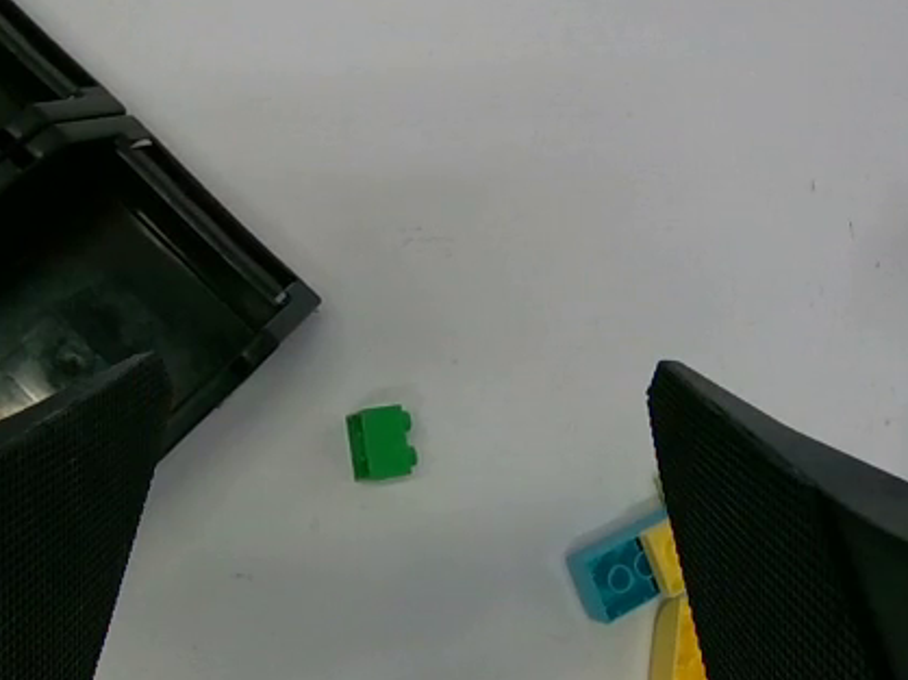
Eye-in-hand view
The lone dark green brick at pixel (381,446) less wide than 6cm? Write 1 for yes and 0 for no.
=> 1
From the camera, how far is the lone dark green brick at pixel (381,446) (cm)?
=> approx. 37.4cm
